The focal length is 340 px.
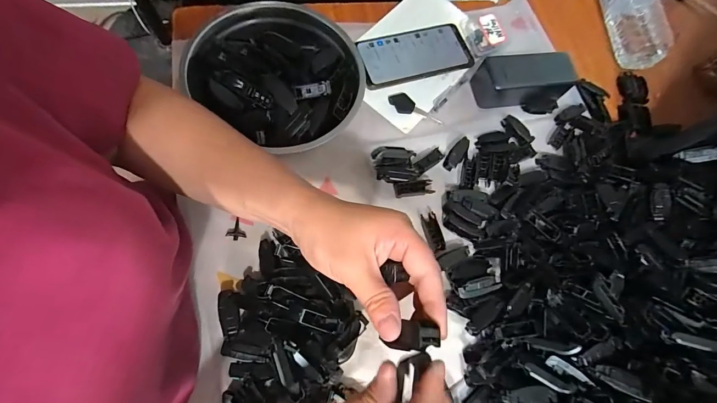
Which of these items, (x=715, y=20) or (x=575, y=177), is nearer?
(x=575, y=177)

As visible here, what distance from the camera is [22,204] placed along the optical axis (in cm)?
16.0

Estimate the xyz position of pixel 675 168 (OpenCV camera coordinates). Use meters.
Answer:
(0.377, -0.039, 0.405)

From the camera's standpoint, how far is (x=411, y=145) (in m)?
0.446

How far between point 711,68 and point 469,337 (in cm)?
57.1

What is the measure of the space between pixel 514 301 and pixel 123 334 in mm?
348

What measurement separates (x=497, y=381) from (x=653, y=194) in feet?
0.949

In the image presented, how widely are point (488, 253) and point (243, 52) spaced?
1.210 feet

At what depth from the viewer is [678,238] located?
0.382m

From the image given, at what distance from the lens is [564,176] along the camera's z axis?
0.448 metres

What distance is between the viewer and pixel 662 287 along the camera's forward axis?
36.0cm

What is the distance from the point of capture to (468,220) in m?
0.419

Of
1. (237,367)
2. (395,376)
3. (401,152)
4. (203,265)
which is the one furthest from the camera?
(401,152)

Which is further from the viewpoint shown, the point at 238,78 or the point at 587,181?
the point at 587,181

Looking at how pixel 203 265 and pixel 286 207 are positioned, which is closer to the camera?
pixel 286 207

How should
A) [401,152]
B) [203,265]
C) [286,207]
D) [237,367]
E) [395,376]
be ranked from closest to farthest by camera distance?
1. [395,376]
2. [286,207]
3. [237,367]
4. [203,265]
5. [401,152]

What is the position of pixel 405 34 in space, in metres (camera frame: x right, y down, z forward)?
(0.068, -0.239, 0.487)

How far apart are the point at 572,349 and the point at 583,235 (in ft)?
0.458

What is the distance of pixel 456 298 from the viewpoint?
38.0 centimetres

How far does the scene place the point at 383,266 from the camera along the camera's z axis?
0.227m

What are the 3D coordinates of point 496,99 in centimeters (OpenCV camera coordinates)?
(19.6, -14.4, 48.3)

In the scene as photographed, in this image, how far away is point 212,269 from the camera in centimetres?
37.0

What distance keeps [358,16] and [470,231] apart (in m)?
0.353
